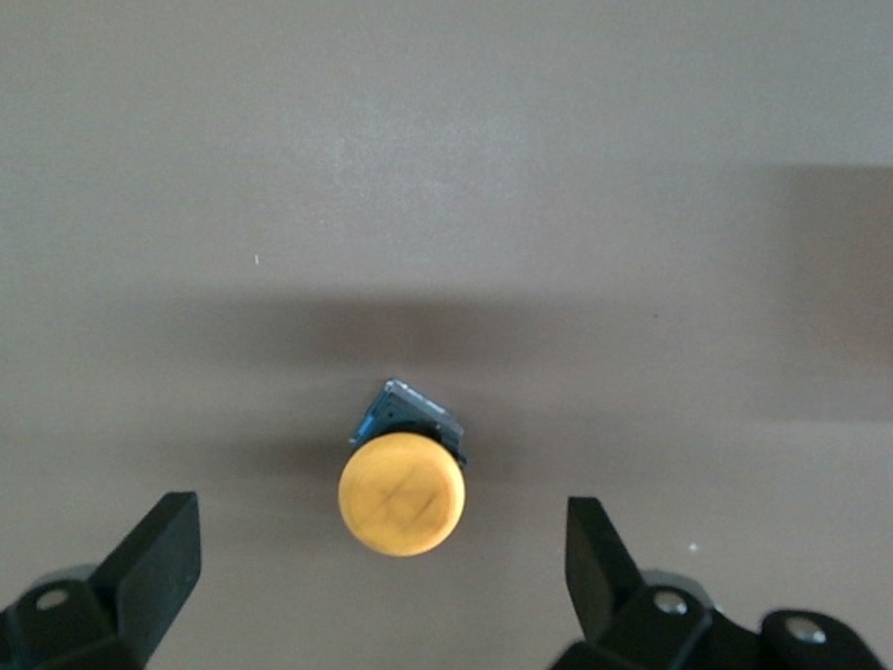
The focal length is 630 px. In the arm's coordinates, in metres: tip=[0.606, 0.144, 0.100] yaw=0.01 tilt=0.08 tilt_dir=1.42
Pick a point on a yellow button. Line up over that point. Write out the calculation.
Yellow button: pixel (401, 496)
Where the gripper would land: (392, 479)
Error right in the image ≈ 0.002 m
Error up in the image ≈ -0.006 m
Image right, in the arm's axes = (cos(yaw), sin(yaw)) = (cos(0.01), sin(0.01)) = (1.000, 0.010)
Image up, in the arm's axes = (-sin(yaw), cos(yaw)) = (-0.010, 1.000)
Move = error right · image right + error up · image up = 0.002 · (1.000, 0.010) + (-0.006) · (-0.010, 1.000) = (0.002, -0.006) m
Target = tip + move = (0.606, 0.144) + (0.002, -0.006) = (0.608, 0.138) m
Distance to move = √(0.002² + (-0.006)²) = 0.006 m
Lined up before moving (within 0.02 m)? 0.006 < 0.02, so yes
